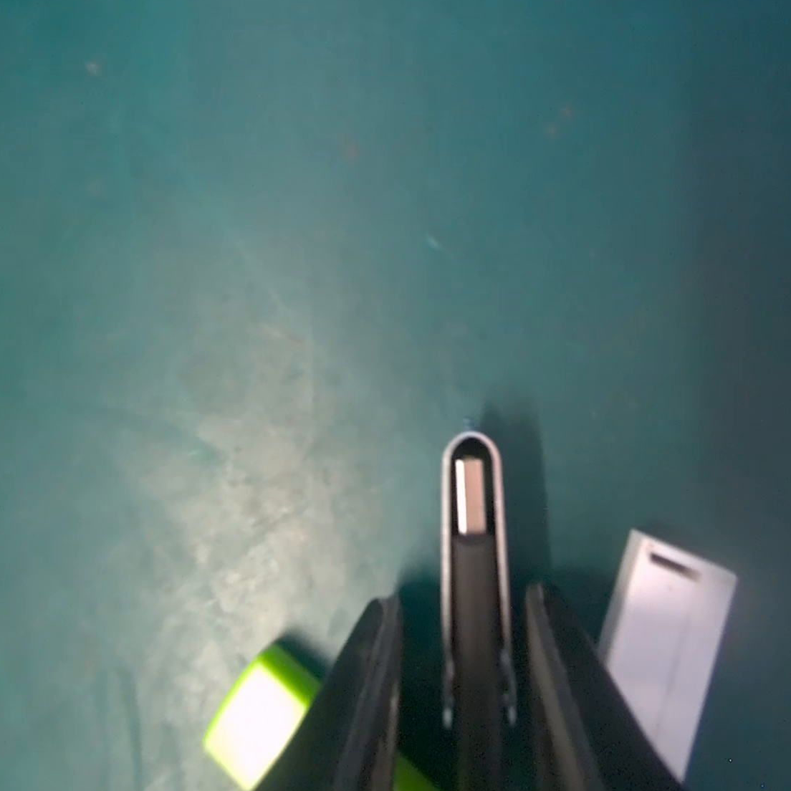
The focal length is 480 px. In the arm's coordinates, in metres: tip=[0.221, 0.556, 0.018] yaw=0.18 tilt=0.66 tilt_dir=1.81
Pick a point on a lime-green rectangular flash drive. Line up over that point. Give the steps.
Lime-green rectangular flash drive: pixel (258, 720)
Going straight down, the gripper lands at: (451, 637)
Error right in the image ~ -0.036 m
Error up in the image ~ -0.013 m
Image right, in the arm's axes = (cos(yaw), sin(yaw)) = (cos(0.18), sin(0.18)) = (0.984, 0.179)
Image up, in the arm's axes = (-sin(yaw), cos(yaw)) = (-0.179, 0.984)
Move = error right * image right + error up * image up = -0.036 * (0.984, 0.179) + (-0.013) * (-0.179, 0.984) = (-0.033, -0.019) m
Target = tip + move = (0.221, 0.556) + (-0.033, -0.019) = (0.188, 0.537) m
Length of the move = sqrt((-0.033)**2 + (-0.019)**2) = 0.038 m
Lined up before the move (within 0.02 m)? 0.038 >= 0.02, so no
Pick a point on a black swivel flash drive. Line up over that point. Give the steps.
Black swivel flash drive: pixel (471, 583)
Going straight down, the gripper lands at: (451, 637)
Error right in the image ~ 0.004 m
Error up in the image ~ 0.010 m
Image right, in the arm's axes = (cos(yaw), sin(yaw)) = (cos(0.18), sin(0.18)) = (0.984, 0.179)
Image up, in the arm's axes = (-sin(yaw), cos(yaw)) = (-0.179, 0.984)
Move = error right * image right + error up * image up = 0.004 * (0.984, 0.179) + 0.010 * (-0.179, 0.984) = (0.002, 0.011) m
Target = tip + move = (0.221, 0.556) + (0.002, 0.011) = (0.223, 0.567) m
Length of the move = sqrt(0.002**2 + 0.011**2) = 0.011 m
Lined up before the move (within 0.02 m)? 0.011 < 0.02, so yes
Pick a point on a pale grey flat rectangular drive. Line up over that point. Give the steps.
Pale grey flat rectangular drive: pixel (668, 641)
Going straight down, the gripper lands at: (451, 637)
Error right in the image ~ 0.042 m
Error up in the image ~ 0.001 m
Image right, in the arm's axes = (cos(yaw), sin(yaw)) = (cos(0.18), sin(0.18)) = (0.984, 0.179)
Image up, in the arm's axes = (-sin(yaw), cos(yaw)) = (-0.179, 0.984)
Move = error right * image right + error up * image up = 0.042 * (0.984, 0.179) + 0.001 * (-0.179, 0.984) = (0.041, 0.009) m
Target = tip + move = (0.221, 0.556) + (0.041, 0.009) = (0.262, 0.565) m
Length of the move = sqrt(0.041**2 + 0.009**2) = 0.042 m
Lined up before the move (within 0.02 m)? 0.042 >= 0.02, so no
